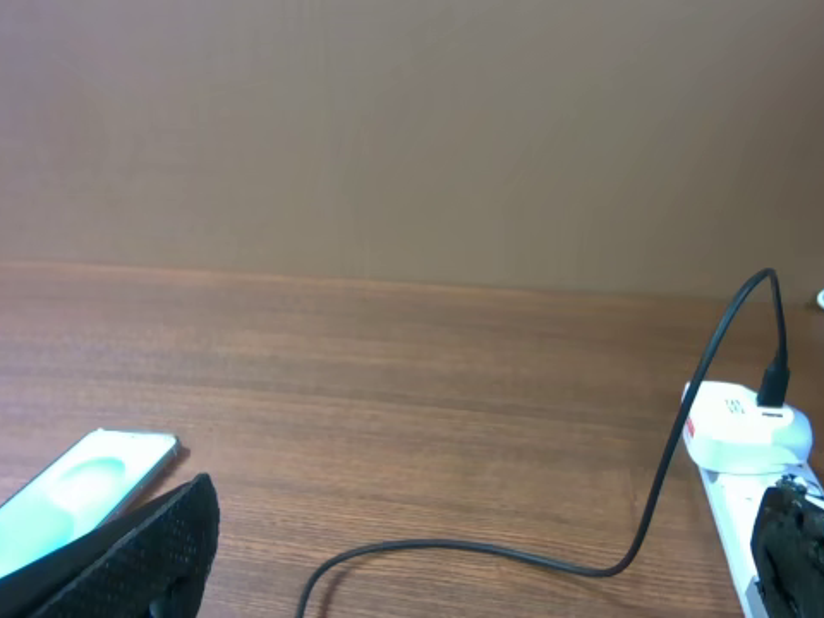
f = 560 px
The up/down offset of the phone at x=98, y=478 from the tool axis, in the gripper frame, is 167 millimeters down.
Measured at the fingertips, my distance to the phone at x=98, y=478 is 353 millimeters.
